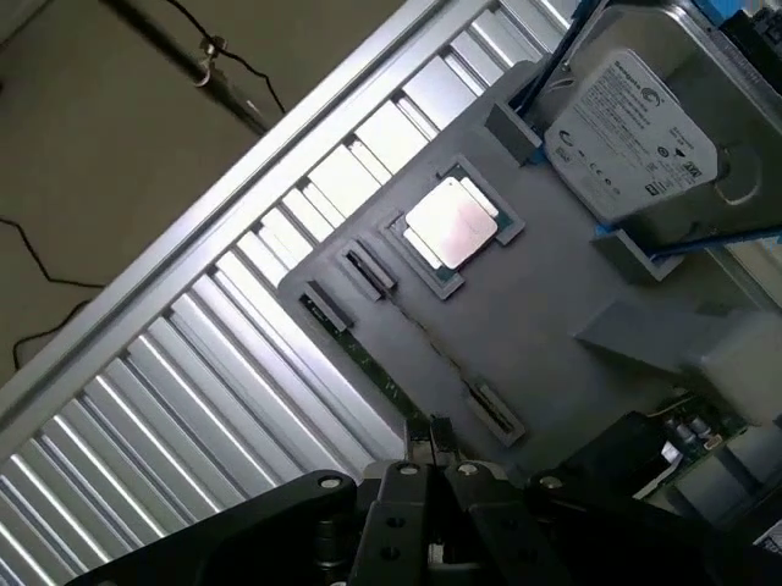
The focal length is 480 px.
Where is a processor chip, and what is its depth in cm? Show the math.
Location: (452, 225)
Opposite edges: (425, 196), (475, 251)
Size in the image = sqrt((475 - 425)**2 + (251 - 196)**2) = 74 px
Real size ~ 4.2 cm
Distance = focal length * real size / size in the image = 480 * 4.2 / 74 = 27.2 cm
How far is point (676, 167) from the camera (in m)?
0.186
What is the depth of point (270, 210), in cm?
30.4
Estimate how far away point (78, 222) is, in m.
1.198
